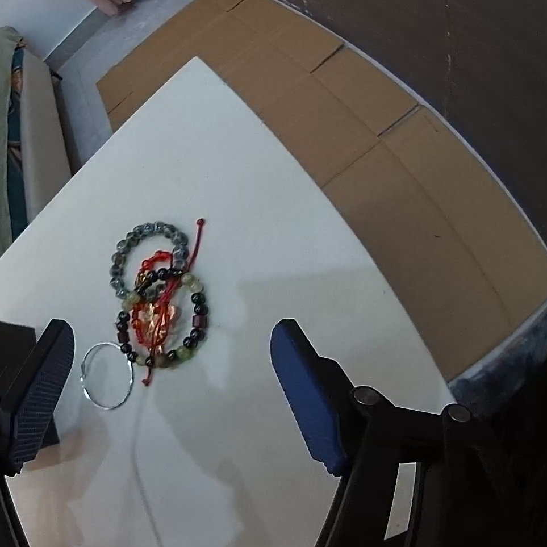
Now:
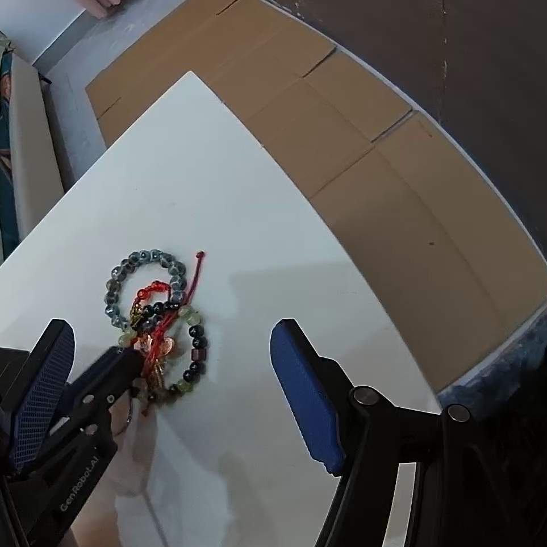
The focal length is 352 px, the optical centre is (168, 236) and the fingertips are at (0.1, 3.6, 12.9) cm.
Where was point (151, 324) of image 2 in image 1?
[154, 293]
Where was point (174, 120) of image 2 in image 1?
[181, 100]
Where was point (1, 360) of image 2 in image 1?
[6, 334]
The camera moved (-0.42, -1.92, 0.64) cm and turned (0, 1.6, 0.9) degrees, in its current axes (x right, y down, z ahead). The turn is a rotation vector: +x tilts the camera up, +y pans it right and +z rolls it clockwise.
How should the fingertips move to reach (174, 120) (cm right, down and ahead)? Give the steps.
Same point in image 1: (181, 100)
Lens distortion: too large to triangulate
Depth ~ 26.7 cm
Right of the camera ~ 0.5 cm
Down from the camera ~ -9.2 cm
From the fingertips = (right, down, depth) - fingertips = (0.5, -9.2, 26.7) - (0.1, 3.6, 12.9) = (0.4, -12.8, 13.8) cm
Would closing now pinch that exact spot? no
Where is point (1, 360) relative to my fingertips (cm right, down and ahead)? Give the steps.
Same point in image 1: (6, 334)
Lens distortion: too large to triangulate
Depth ~ 26.7 cm
Right of the camera ~ -14.5 cm
Down from the camera ~ 10.9 cm
From the fingertips = (right, down, depth) - fingertips = (-14.5, 10.9, 26.7) - (0.1, 3.6, 12.9) = (-14.6, 7.3, 13.8) cm
Would closing now pinch that exact spot? no
